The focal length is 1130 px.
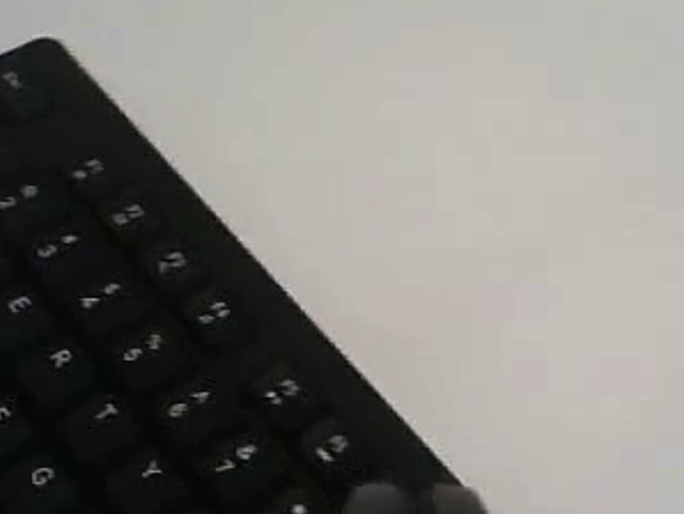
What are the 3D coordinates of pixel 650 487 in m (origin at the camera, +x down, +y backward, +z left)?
(0.059, -0.285, -0.079)

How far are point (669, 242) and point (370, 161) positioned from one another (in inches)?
3.59

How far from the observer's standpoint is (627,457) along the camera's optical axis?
0.289 m

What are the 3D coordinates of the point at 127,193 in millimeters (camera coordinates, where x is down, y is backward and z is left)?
(-17, -304, 57)

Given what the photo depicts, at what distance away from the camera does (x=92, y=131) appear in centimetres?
31.7

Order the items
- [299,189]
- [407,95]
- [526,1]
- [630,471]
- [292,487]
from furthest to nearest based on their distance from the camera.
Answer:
[526,1] > [407,95] > [299,189] > [630,471] > [292,487]

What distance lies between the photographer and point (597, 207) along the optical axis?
0.335 meters

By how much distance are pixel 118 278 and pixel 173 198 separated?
0.030 m

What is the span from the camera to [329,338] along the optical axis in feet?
0.933

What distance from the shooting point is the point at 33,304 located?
0.924 feet

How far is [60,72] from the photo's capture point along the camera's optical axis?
0.330 meters

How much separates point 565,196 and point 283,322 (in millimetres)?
103

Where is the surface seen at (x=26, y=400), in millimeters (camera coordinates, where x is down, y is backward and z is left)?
(34, -267, 73)

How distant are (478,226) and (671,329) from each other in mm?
62

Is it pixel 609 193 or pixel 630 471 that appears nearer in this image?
pixel 630 471

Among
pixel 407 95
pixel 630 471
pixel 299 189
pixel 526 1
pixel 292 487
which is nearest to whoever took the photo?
pixel 292 487

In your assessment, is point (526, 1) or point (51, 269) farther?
point (526, 1)

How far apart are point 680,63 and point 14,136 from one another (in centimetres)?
21.1

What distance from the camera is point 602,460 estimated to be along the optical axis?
0.288 metres

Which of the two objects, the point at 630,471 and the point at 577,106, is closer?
the point at 630,471

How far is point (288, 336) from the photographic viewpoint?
0.283 meters

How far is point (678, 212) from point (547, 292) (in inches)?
2.11

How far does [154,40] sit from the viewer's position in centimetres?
35.5
